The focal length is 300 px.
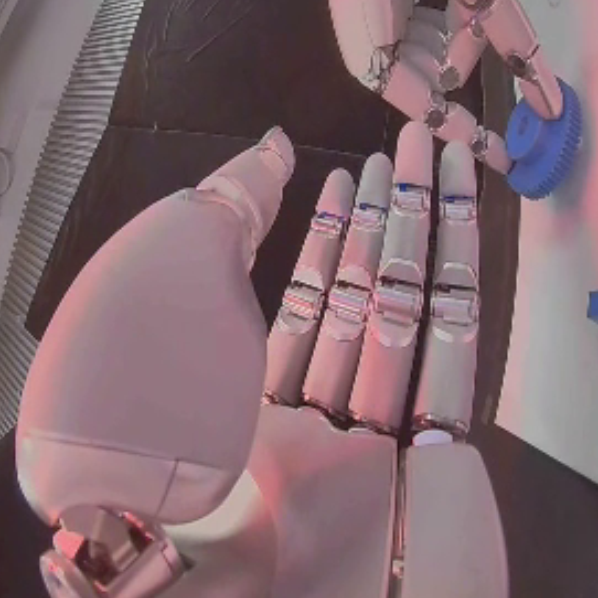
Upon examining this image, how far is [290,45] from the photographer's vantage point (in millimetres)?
755

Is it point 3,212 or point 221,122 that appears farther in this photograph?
point 3,212

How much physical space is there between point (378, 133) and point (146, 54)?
0.901 metres

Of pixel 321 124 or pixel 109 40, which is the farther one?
pixel 109 40

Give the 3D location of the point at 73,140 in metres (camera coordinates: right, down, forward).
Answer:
(-0.949, -0.519, 0.951)

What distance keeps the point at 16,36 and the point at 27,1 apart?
248 mm

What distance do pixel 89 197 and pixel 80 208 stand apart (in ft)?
0.175

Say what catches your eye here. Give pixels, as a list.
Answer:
- gear [543,133]

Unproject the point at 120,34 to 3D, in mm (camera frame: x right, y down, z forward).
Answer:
(-764, -924, 933)

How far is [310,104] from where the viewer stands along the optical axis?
73.5 cm

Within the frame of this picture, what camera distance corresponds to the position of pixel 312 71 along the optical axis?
738 millimetres

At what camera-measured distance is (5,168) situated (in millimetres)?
1003

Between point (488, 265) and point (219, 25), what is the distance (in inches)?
39.38

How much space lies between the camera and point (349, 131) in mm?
711

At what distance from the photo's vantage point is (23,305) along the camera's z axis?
0.951m

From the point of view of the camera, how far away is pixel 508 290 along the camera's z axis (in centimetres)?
23.8

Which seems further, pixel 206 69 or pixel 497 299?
pixel 206 69

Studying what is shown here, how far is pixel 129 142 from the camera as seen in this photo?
2.815ft
